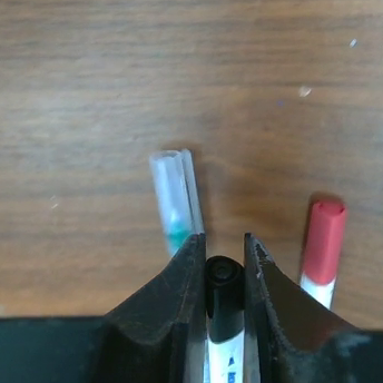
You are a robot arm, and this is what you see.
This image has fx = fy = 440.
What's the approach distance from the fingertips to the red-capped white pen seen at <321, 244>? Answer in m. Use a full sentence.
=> For the fingertips to be even with the red-capped white pen seen at <321, 244>, the arm must advance 0.006 metres.
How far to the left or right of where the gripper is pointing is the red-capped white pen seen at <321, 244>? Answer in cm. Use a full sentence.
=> Taken left-right from the claw, the red-capped white pen seen at <321, 244> is located 3.5 centimetres right.
